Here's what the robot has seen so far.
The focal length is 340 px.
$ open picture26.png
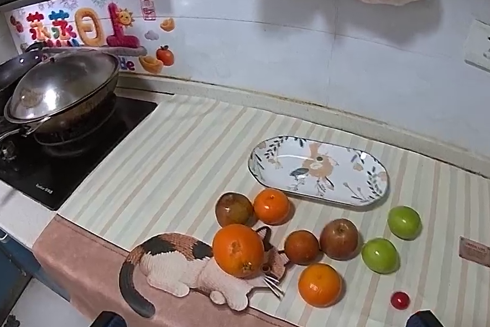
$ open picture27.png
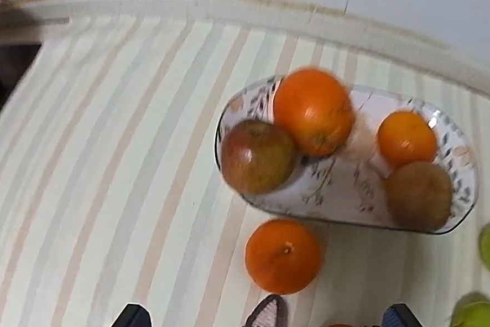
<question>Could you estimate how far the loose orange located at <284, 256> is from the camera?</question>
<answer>26.2 centimetres</answer>
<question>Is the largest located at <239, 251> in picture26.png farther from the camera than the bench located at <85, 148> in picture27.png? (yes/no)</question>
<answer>Yes</answer>
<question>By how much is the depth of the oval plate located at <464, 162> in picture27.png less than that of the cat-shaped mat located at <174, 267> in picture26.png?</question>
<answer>22.6 centimetres</answer>
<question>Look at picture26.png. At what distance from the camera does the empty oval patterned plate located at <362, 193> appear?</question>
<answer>64.1 centimetres</answer>
